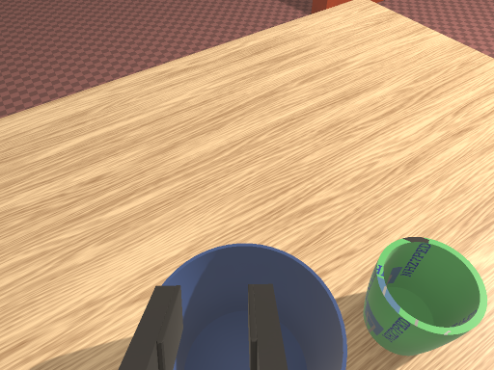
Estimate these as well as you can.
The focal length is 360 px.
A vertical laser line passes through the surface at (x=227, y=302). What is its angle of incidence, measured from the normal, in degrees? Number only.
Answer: 82
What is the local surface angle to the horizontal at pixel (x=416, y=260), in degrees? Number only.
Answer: 86
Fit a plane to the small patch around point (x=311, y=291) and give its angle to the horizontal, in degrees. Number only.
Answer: 86
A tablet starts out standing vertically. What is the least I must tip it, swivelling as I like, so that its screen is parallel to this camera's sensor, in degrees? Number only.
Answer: 49
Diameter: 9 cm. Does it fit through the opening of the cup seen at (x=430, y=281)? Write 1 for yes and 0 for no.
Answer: 0
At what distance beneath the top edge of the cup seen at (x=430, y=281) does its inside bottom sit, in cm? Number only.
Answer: 5
